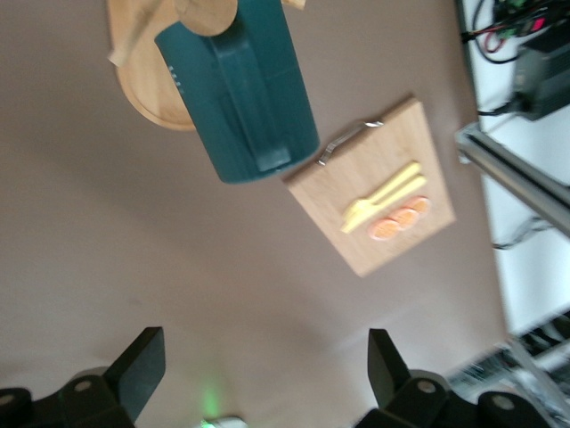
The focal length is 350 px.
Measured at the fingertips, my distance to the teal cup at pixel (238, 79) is 13.7 cm.
